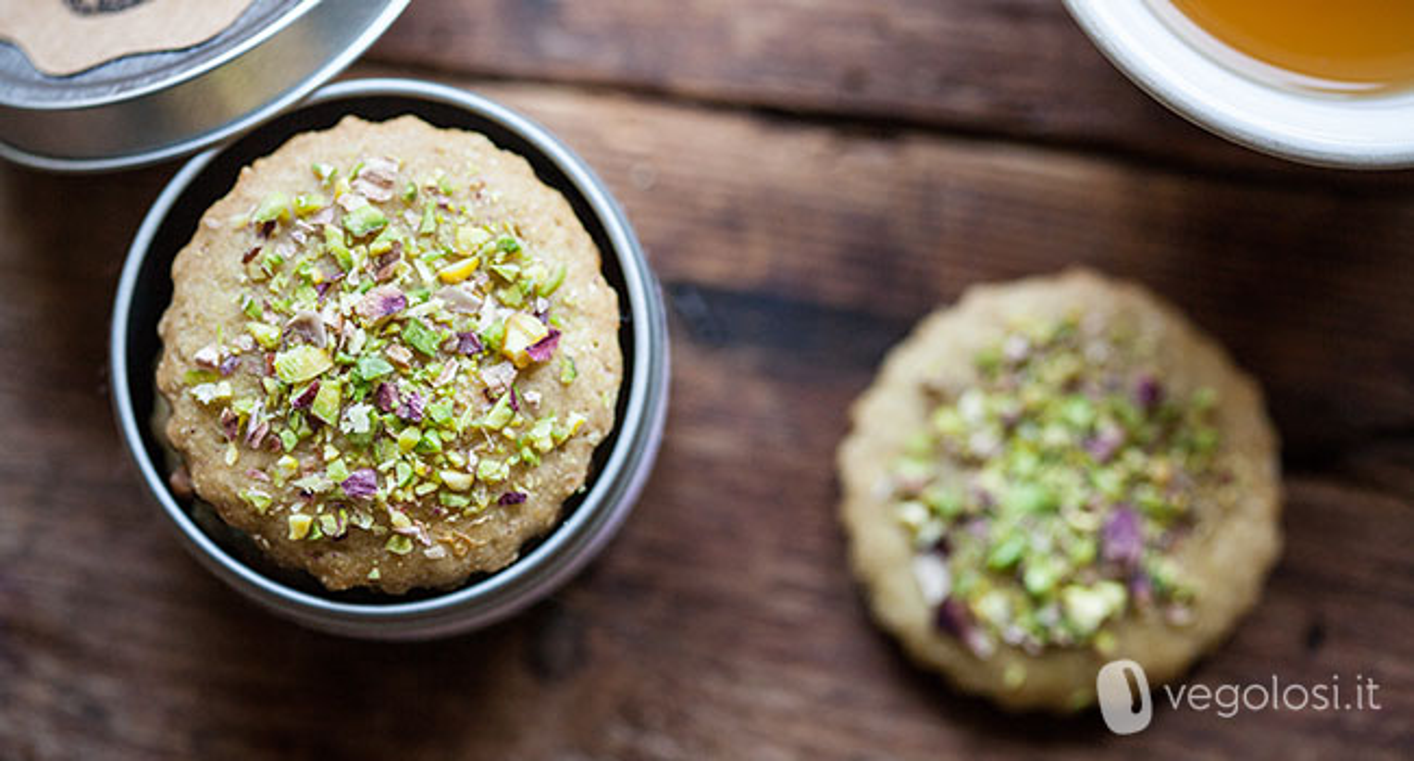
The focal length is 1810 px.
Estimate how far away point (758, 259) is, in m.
0.308
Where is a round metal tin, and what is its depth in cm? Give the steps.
Location: (610, 455)
Edge pixels: (149, 216), (627, 507)
Apparent size = √((627 − 149)² + (507 − 216)²) = 560 px
Real size ≈ 8.0 cm
Depth = focal length × real size / apparent size = 1810 × 8.0 / 560 = 25.9 cm
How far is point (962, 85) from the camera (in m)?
0.307
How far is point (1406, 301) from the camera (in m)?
0.308
